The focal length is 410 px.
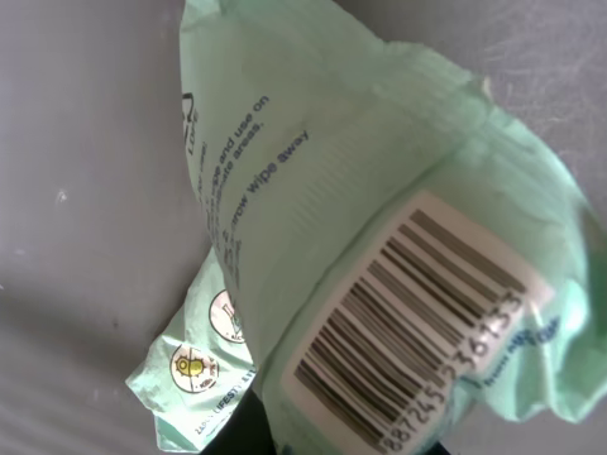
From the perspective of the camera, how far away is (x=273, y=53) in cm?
8.0

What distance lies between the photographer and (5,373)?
147 mm

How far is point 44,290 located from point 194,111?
8.4 centimetres

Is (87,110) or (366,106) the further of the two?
(87,110)

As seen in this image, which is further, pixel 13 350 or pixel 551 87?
pixel 13 350

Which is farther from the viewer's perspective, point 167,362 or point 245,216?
point 167,362

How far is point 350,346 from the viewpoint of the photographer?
0.056 metres

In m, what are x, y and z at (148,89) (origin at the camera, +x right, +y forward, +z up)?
(-0.037, 0.101, 0.033)

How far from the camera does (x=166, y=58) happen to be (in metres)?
0.098

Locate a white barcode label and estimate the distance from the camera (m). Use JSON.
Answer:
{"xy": [405, 334], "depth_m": 0.053}

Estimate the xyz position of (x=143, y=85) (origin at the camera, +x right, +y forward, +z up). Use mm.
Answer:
(-39, 101, 34)

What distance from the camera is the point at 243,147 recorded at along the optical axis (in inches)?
3.03

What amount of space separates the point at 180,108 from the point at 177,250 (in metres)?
0.038

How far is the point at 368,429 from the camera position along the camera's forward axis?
53 mm

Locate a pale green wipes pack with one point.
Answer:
[373, 215]

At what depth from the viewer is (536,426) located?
10.4cm

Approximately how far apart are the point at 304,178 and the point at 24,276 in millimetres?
108

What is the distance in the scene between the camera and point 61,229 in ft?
0.399

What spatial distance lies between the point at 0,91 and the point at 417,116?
0.109 metres
